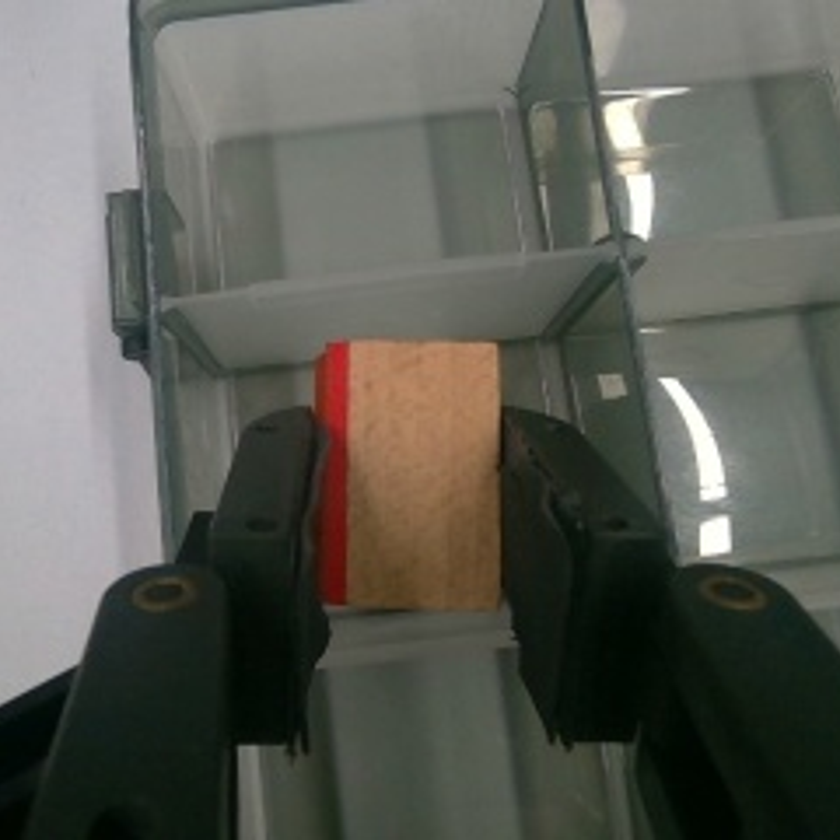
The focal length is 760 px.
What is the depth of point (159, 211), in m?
0.110
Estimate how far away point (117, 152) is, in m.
0.151
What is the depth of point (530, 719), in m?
0.132
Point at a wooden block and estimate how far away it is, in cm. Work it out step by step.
Pixel: (407, 393)
Opposite edges: (407, 344), (407, 607)
Span in pixels = 607 - 344 = 263 px
Physical span ≈ 2.9 cm
Distance = focal length * physical span / span in pixels = 760 * 2.9 / 263 = 8.4 cm
